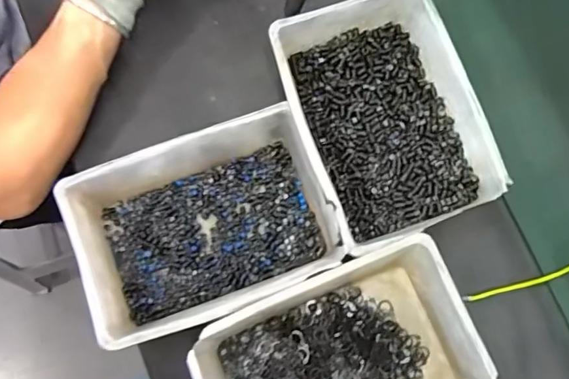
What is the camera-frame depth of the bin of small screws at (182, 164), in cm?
38.0
